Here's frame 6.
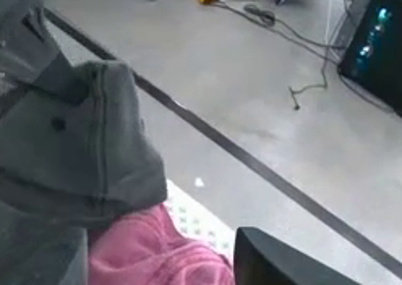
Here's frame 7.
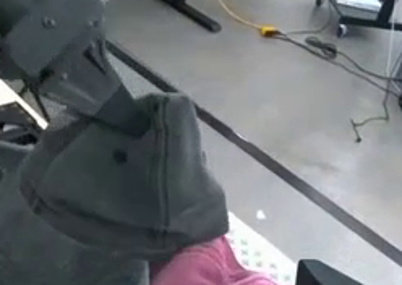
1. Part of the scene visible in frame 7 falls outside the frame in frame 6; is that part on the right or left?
left
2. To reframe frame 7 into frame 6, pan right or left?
right
